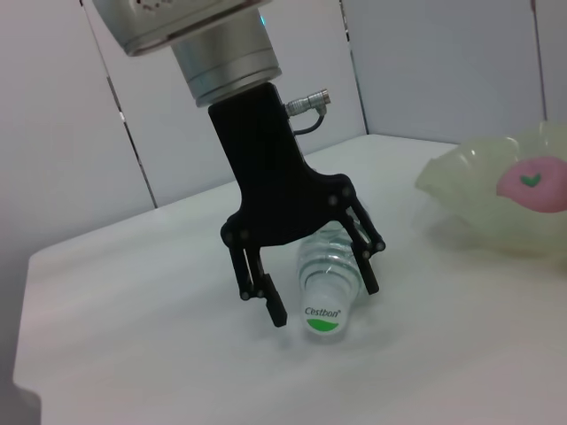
For the surface at <25, 88> versus the bottle seen at <326, 266>, closer to the camera is the bottle seen at <326, 266>.
For the surface at <248, 180> versus the surface at <215, 151>, closer to the camera is the surface at <248, 180>.
For the surface at <415, 123> versus the surface at <81, 326>, closer to the camera is the surface at <81, 326>.
For the surface at <10, 403> versus the surface at <159, 345>, closer to the camera is the surface at <159, 345>.
The surface at <159, 345> and the bottle seen at <326, 266> sit about 6.3 inches from each other.
Going straight from the surface at <248, 180> to the surface at <215, 151> covers 22.9 inches.
The Euclidean distance from the surface at <81, 326> to the surface at <415, 123> measures 22.6 inches.
